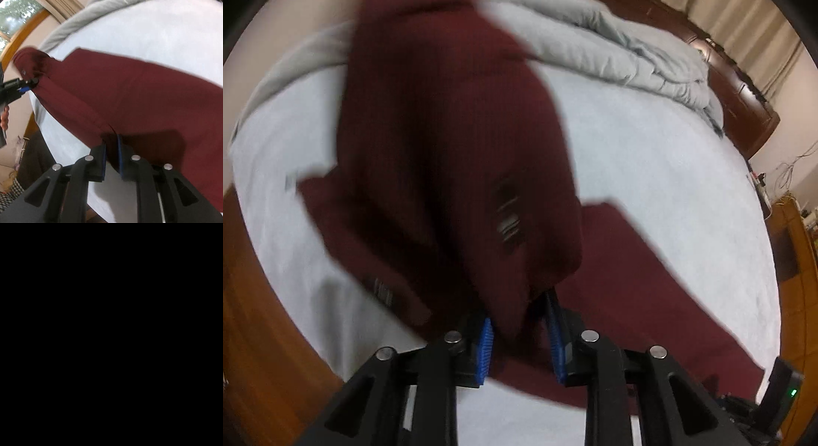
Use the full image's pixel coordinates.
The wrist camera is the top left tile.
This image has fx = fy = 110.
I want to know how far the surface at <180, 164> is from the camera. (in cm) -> 9.3cm
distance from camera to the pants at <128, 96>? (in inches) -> 6.2in
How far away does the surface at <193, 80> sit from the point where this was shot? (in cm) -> 12.0cm
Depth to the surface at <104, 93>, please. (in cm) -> 17.3cm
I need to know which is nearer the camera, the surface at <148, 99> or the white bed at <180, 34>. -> the surface at <148, 99>
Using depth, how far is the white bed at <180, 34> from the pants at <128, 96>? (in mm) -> 232mm
